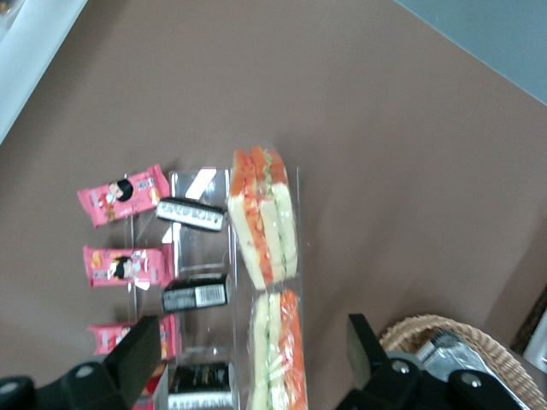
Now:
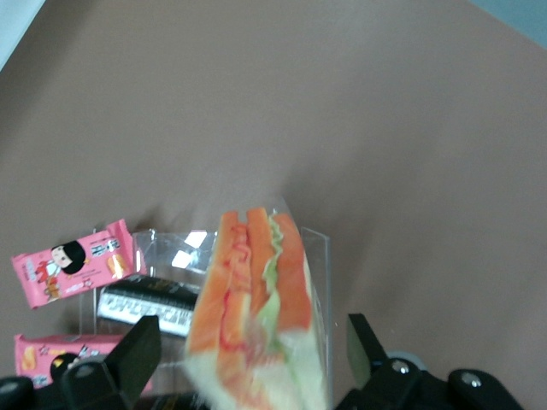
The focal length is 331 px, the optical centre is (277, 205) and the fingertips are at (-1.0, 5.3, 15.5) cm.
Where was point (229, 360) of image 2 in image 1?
[248, 201]
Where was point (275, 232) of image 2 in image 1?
[267, 157]
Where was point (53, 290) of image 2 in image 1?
[111, 213]
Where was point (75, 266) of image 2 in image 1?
[126, 197]
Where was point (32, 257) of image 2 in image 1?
[95, 190]
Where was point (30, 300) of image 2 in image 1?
[94, 220]
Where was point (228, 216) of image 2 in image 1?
[238, 151]
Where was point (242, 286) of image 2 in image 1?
[252, 175]
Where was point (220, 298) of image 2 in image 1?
[242, 179]
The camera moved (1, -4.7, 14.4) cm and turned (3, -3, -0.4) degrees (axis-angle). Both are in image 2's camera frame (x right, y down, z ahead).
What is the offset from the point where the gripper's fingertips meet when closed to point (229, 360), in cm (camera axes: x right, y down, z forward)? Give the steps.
Same point in image 1: (248, 201)
Lens distortion: small
Without the rotation = (248, 201) rotated by (-3, 3, 0.4) degrees = (265, 218)
Parallax in y = 218 - 360 = -142 px
Pixels from centre = 218 - 205 = 13 px
Depth = (focal length * move down - pixels from centre * move ahead) / parallax = (331 * (-4.7) - 13 * 14.4) / (-142) = (-1555.7 - 187.2) / (-142) = -1742.9 / (-142) = 12.3 cm
Right of the camera = (x - centre x) * depth / focal length = (229 - 277) * 12.3 / 331 = -1.8 cm
Down from the camera = (y - centre y) * depth / focal length = (360 - 205) * 12.3 / 331 = 5.8 cm
From the fingertips = (right, down, depth) - fingertips = (-1.8, 5.8, 12.3) - (-1.0, 5.3, 15.5) = (-0.8, 0.5, -3.2) cm
Would closing now pinch that exact spot? maybe
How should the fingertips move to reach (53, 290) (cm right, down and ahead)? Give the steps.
Same point in image 1: (111, 213)
Lens distortion: small
Without the rotation = (111, 213) rotated by (-3, 3, 0.4) degrees = (132, 229)
Parallax in x = 132 - 53 = 79 px
Pixels from centre = 132 - 277 = -145 px
Depth = (focal length * move right - pixels from centre * move ahead) / parallax = (331 * 1 - (-145) * 14.4) / 79 = (331 - (-2088)) / 79 = 2419 / 79 = 30.6 cm
Right of the camera: about -21.0 cm
Down from the camera: about 8.0 cm
From the fingertips = (right, down, depth) - fingertips = (-21.0, 8.0, 30.6) - (-1.0, 5.3, 15.5) = (-20.0, 2.7, 15.1) cm
Would closing now pinch that exact spot? no
